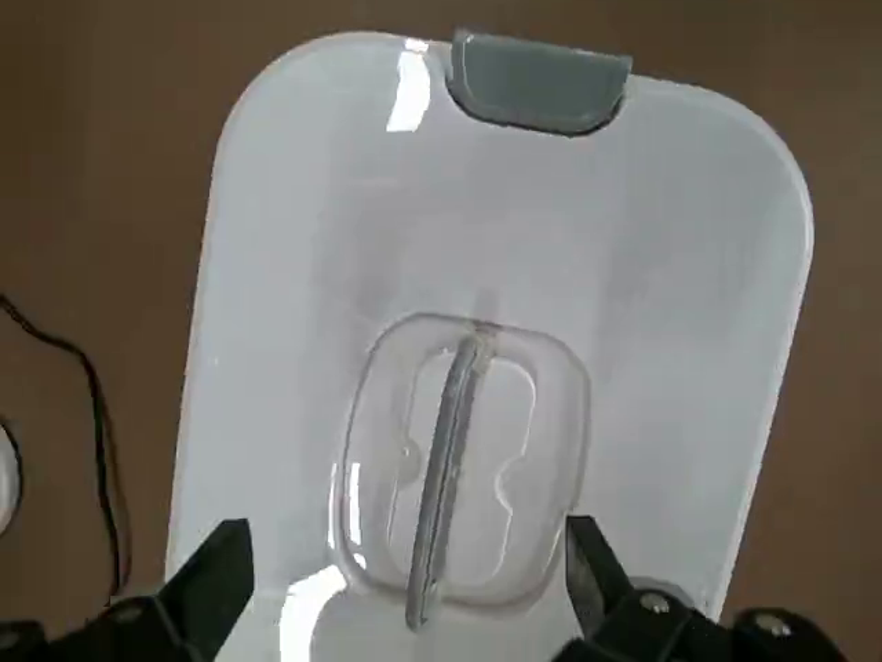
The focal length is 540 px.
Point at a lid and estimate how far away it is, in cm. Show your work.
Location: (433, 265)
Endpoints: (192, 330), (775, 396)
Size in the image = sqrt((775 - 192)^2 + (396 - 330)^2) = 587 px
Actual size: about 23.6 cm
Depth = focal length * actual size / size in the image = 540 * 23.6 / 587 = 21.7 cm
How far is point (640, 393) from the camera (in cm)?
21.1
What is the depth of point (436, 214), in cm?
20.6
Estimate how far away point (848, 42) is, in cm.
30.9
